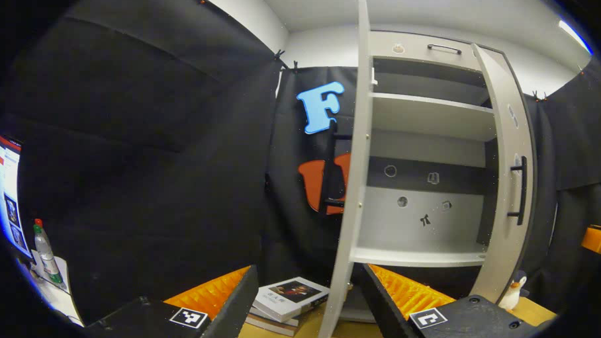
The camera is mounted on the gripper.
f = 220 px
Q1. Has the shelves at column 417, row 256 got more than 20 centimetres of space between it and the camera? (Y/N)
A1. Y

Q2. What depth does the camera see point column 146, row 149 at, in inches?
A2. The camera is 22.5 inches from point column 146, row 149.

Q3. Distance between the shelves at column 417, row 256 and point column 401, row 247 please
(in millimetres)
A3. Close to 106 millimetres.

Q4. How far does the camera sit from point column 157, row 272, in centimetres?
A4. I'd say 58.1 centimetres.

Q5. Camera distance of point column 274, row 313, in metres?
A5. 0.504 metres.

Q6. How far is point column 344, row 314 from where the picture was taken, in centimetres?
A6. Close to 40.9 centimetres.

